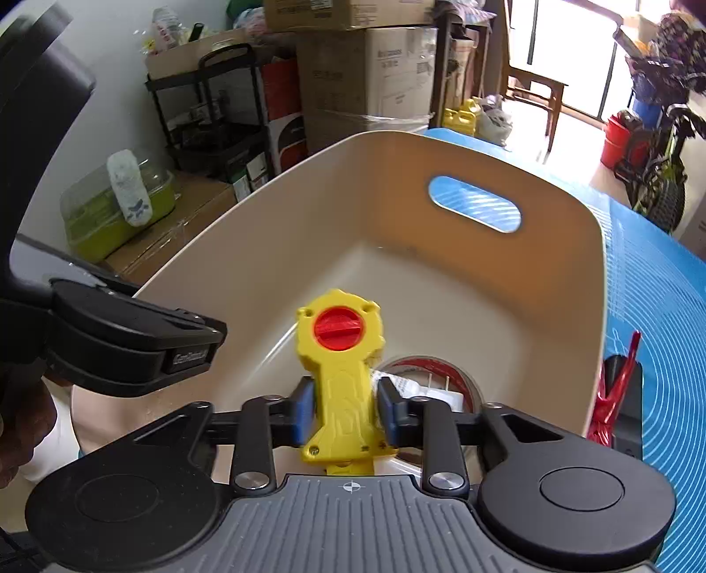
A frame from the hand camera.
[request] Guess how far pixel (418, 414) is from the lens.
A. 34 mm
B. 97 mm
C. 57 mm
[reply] B
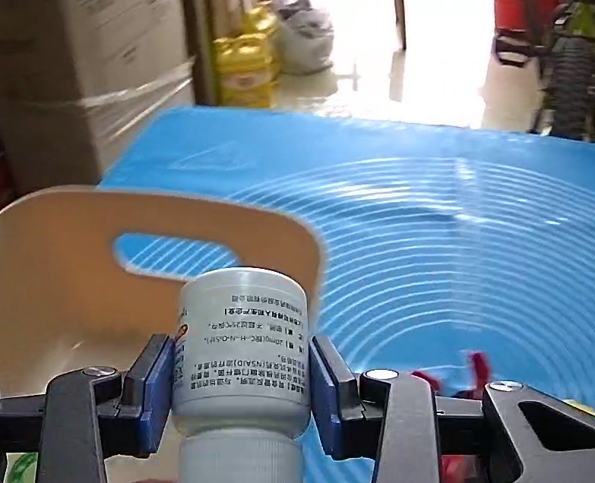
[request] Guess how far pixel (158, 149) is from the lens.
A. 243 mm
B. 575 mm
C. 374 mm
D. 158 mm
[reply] B
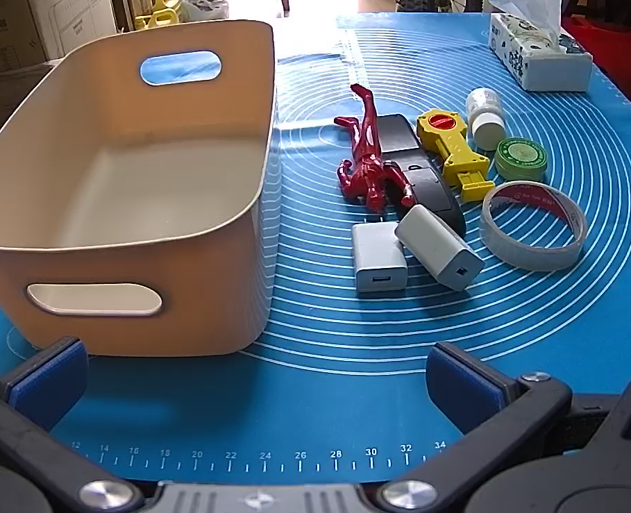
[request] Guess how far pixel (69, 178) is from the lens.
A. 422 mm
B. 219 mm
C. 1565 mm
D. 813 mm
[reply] A
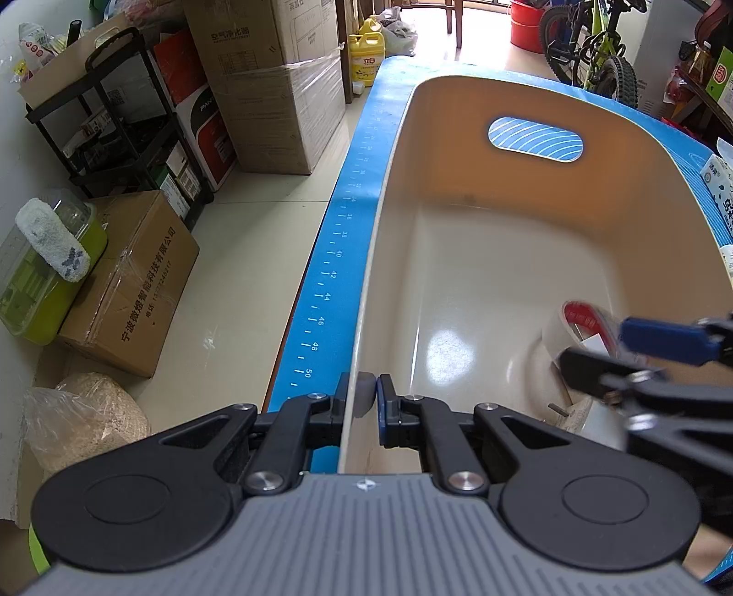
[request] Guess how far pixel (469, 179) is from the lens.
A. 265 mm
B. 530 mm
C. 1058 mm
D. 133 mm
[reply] A
